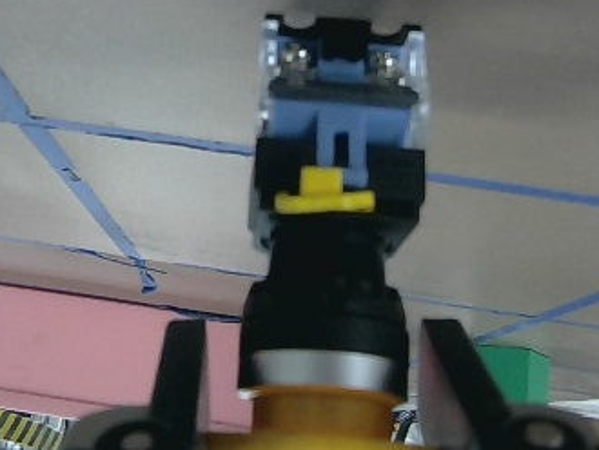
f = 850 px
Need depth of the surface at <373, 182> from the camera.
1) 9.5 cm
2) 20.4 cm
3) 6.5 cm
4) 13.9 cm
4) 13.9 cm
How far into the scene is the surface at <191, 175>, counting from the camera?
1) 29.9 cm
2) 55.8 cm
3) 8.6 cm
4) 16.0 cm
1) 29.9 cm
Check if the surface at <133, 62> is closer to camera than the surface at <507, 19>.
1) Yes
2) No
2) No
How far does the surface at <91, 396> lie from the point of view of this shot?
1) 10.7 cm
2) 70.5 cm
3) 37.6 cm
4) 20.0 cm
2) 70.5 cm
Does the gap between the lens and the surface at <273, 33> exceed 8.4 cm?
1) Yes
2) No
1) Yes
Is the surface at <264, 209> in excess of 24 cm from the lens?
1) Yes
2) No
2) No
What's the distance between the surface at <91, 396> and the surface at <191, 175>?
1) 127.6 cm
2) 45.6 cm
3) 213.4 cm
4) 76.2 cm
2) 45.6 cm
